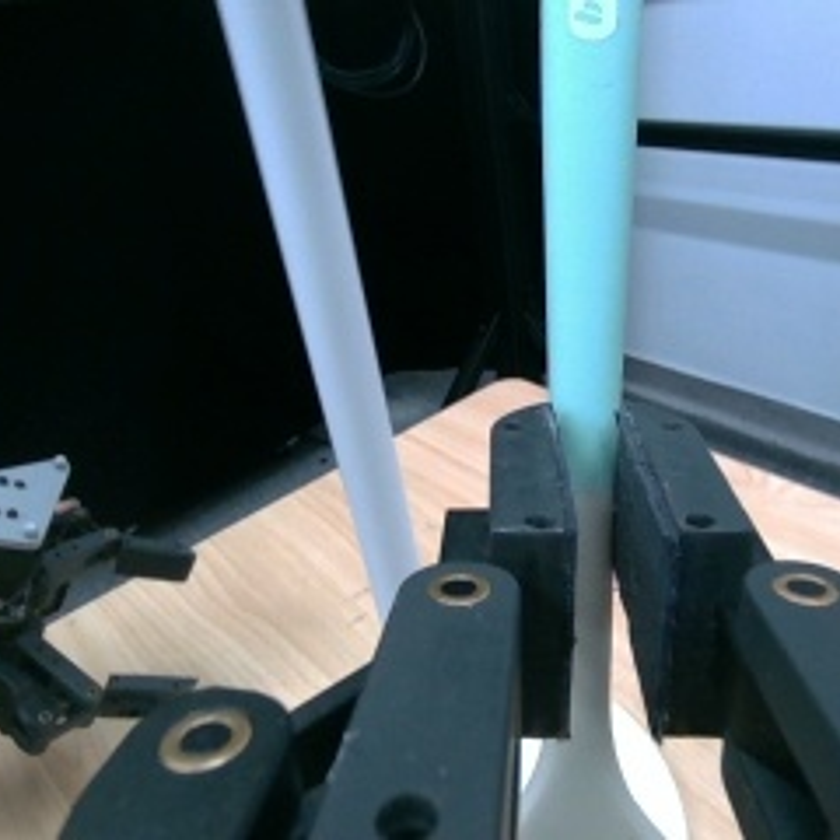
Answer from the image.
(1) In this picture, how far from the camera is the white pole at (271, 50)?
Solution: about 17.1 centimetres
